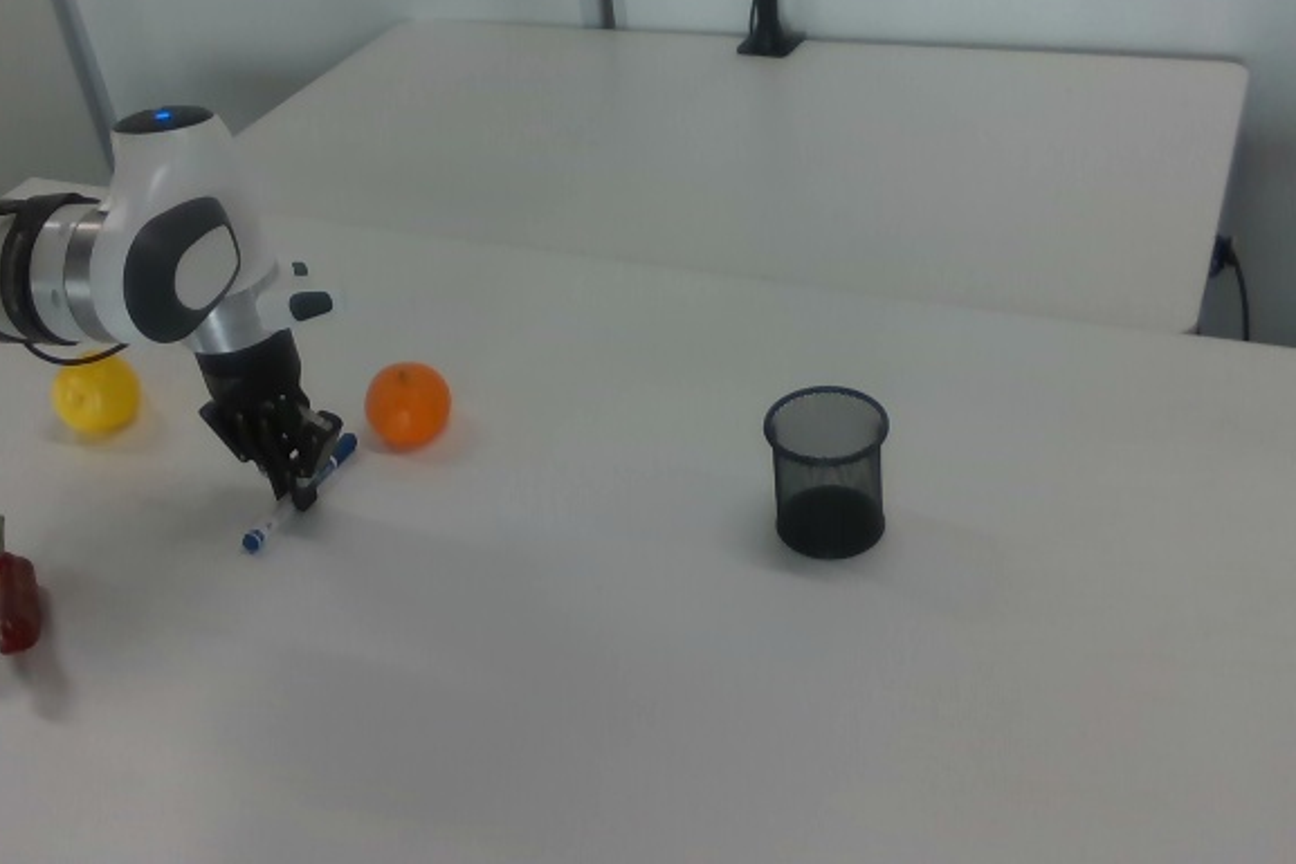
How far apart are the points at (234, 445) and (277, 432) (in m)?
0.06
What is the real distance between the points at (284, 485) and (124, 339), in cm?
27.2
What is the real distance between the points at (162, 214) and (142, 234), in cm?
2.4
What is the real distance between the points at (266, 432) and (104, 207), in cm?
25.2
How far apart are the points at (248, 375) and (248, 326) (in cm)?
4.6
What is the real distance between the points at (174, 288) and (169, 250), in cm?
2.5
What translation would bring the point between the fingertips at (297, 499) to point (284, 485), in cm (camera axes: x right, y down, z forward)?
-1.0, -1.2, -0.6
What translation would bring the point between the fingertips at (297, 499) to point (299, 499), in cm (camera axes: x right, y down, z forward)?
0.6, -0.3, -2.0
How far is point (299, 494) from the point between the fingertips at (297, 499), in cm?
2.3
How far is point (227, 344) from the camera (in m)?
1.02
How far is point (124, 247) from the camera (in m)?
0.89
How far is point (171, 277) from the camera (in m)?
0.90
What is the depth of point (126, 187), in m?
0.92
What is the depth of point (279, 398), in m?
1.07
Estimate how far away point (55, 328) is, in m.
0.92
